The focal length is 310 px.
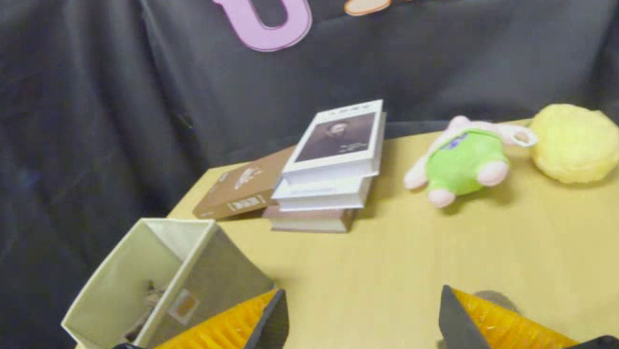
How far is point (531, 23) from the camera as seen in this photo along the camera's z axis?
0.514 metres

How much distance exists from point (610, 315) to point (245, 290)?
480 mm

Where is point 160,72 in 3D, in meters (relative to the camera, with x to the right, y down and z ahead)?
(-0.572, -0.426, 1.003)

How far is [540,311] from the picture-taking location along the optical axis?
0.825ft

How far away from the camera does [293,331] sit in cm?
38.0

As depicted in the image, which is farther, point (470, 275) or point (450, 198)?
point (450, 198)

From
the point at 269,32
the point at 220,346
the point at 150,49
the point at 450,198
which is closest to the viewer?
the point at 220,346

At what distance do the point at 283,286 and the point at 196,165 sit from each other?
0.831m

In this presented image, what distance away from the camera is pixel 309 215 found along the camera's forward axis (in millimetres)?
532

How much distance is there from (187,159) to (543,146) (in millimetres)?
1112

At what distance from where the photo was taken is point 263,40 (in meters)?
0.876

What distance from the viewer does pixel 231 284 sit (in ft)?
1.240

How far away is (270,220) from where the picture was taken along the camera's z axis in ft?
1.930

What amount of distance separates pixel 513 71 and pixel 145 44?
3.948ft

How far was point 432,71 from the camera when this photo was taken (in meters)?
0.728

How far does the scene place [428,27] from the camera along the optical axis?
66.0 cm

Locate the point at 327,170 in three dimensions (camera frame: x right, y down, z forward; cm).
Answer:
(3.0, -0.8, 52.6)

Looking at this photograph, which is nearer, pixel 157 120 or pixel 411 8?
pixel 411 8

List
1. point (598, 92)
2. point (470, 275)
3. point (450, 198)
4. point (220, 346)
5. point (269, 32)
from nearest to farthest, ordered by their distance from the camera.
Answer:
point (220, 346)
point (470, 275)
point (450, 198)
point (598, 92)
point (269, 32)

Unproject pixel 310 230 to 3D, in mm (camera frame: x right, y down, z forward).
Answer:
(0, 114, 546)

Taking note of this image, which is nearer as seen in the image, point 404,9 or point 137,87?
point 404,9

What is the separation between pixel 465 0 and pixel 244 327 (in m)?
0.822

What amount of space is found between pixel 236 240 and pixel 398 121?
0.578 m
